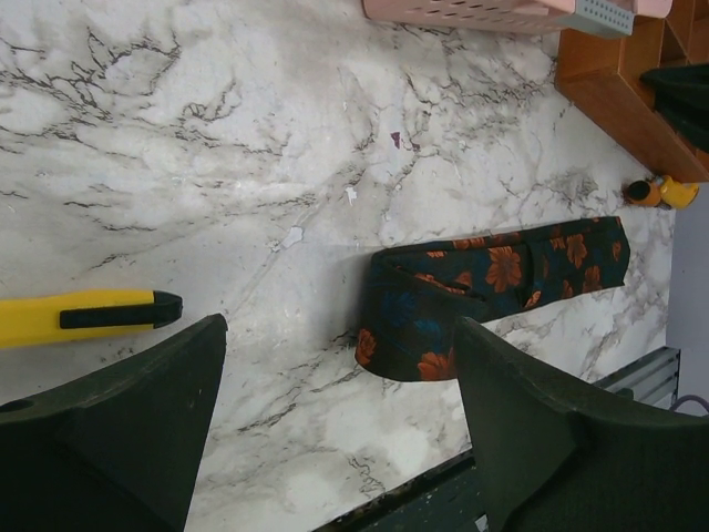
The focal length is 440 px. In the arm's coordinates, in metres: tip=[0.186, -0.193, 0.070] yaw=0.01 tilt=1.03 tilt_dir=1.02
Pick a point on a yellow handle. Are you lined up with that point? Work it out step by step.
Yellow handle: pixel (28, 320)
Going straight down, the gripper lands at: (254, 308)
Gap right in the image ≈ -0.082 m
Gap up in the image ≈ 0.005 m (as if seen from straight overhead; perspective puts the point's pixel below the landing spot)
Image right, in the arm's axes = (cos(yaw), sin(yaw)) = (cos(0.01), sin(0.01)) = (1.000, 0.010)
Image up, in the arm's axes = (-sin(yaw), cos(yaw)) = (-0.010, 1.000)
Move = gap right × image right + gap up × image up = -0.082 × (1.000, 0.010) + 0.005 × (-0.010, 1.000) = (-0.082, 0.004) m
New position = tip + move = (0.186, -0.193) + (-0.082, 0.004) = (0.104, -0.189) m
Length of the move = √((-0.082)² + 0.004²) = 0.082 m
Lined up (within 0.02 m)? 0.082 ≥ 0.02, so no
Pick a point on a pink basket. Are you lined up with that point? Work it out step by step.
Pink basket: pixel (543, 17)
Going straight down, the gripper lands at: (254, 308)
Gap right in the image ≈ 0.126 m
Gap up in the image ≈ 0.143 m
Image right, in the arm's axes = (cos(yaw), sin(yaw)) = (cos(0.01), sin(0.01)) = (1.000, 0.010)
Image up, in the arm's axes = (-sin(yaw), cos(yaw)) = (-0.010, 1.000)
Move = gap right × image right + gap up × image up = 0.126 × (1.000, 0.010) + 0.143 × (-0.010, 1.000) = (0.125, 0.144) m
New position = tip + move = (0.186, -0.193) + (0.125, 0.144) = (0.311, -0.049) m
Length of the move = √(0.125² + 0.144²) = 0.191 m
Lined up (within 0.02 m)? 0.191 ≥ 0.02, so no
